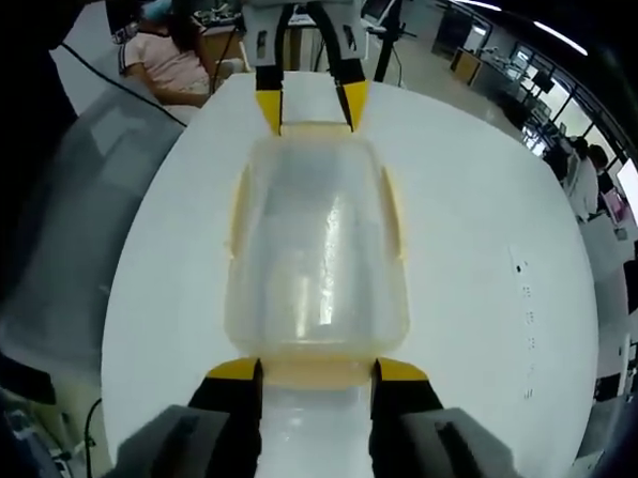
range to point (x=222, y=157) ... 11.6 inches
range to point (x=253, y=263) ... 7.4 inches
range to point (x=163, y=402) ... 5.7 inches
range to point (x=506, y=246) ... 10.9 inches
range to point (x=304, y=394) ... 6.8 inches
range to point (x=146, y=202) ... 9.9 inches
